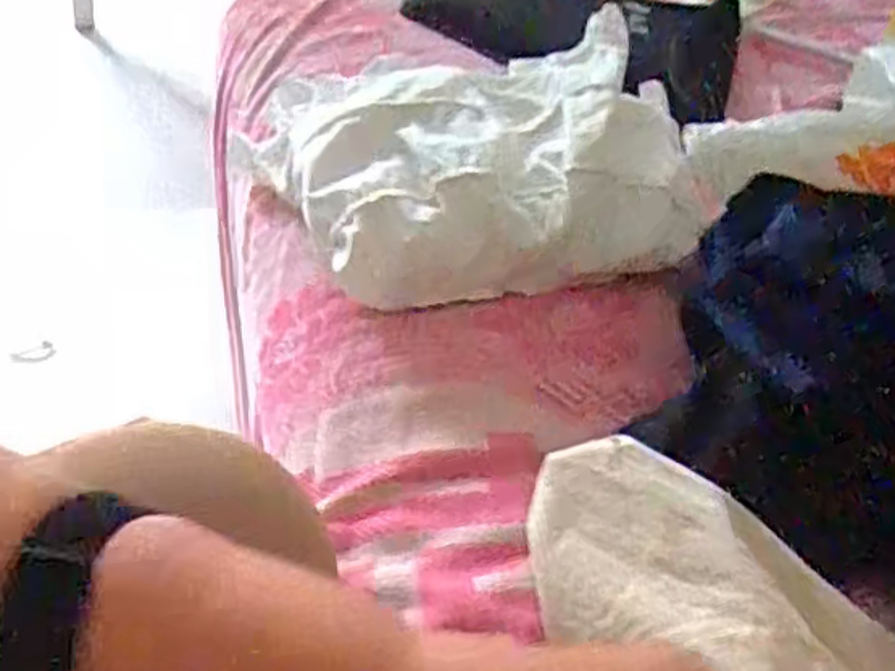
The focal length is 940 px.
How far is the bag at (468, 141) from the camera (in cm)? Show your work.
Endpoints: (252, 176), (661, 84)
True size ≈ 29.1 cm
Size in the image = √((661 − 252)² + (176 − 84)²) = 419 px
Depth = focal length × true size ÷ size in the image = 940 × 29.1 ÷ 419 = 65.3 cm
